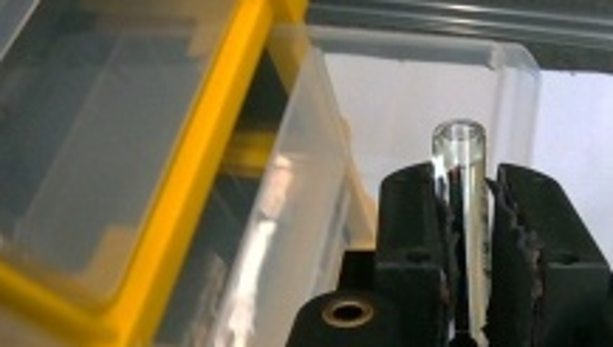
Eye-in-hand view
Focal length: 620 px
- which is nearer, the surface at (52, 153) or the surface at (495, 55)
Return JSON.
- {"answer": "surface at (52, 153)"}
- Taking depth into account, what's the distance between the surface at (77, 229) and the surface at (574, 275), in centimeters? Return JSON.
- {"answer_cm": 11.8}
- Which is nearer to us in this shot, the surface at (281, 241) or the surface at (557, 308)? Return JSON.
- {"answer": "surface at (557, 308)"}
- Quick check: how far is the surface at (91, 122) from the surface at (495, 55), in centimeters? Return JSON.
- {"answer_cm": 12.5}
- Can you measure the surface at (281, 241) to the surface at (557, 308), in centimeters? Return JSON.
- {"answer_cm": 15.5}
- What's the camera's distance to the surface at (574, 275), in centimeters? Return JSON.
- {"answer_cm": 6.8}
